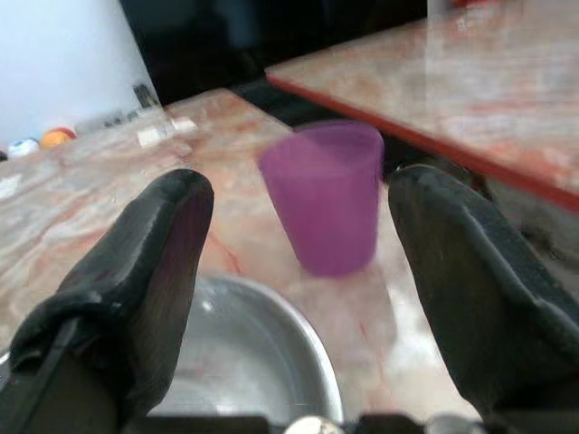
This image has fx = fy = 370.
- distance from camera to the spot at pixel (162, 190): 3.0 inches.
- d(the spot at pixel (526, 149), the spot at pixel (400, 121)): 5.7 inches.
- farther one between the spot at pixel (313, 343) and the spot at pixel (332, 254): The spot at pixel (332, 254).
